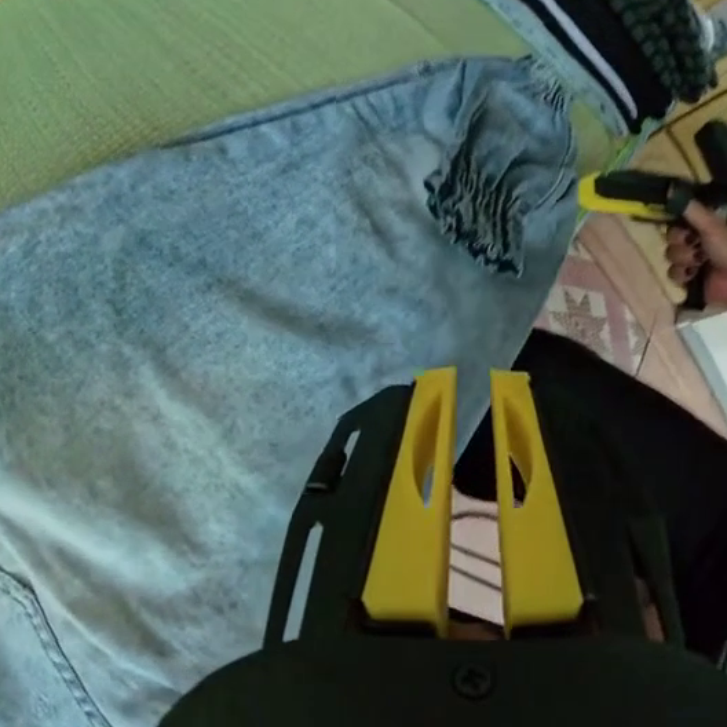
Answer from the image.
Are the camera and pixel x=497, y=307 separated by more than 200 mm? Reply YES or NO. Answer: YES
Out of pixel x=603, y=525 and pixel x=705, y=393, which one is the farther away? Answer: pixel x=705, y=393
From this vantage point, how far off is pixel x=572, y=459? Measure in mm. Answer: approximately 78 mm
